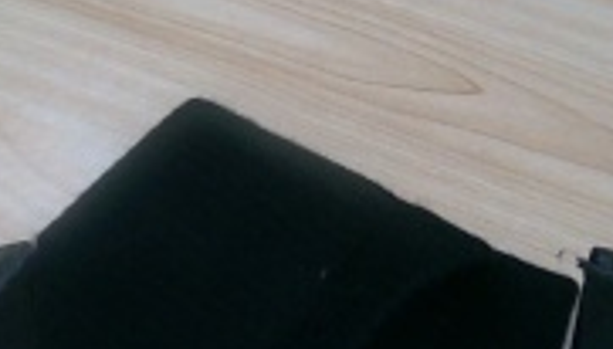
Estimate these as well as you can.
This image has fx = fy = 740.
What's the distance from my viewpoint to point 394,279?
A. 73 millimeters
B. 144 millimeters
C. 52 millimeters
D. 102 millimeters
B
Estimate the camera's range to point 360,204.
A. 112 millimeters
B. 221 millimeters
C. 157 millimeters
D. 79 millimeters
C
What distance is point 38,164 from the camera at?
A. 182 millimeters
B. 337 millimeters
A
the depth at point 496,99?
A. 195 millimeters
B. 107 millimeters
A
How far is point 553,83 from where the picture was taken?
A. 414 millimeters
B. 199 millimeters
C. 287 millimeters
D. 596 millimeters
B
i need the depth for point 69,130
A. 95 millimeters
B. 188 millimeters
B
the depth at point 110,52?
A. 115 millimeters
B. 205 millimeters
B
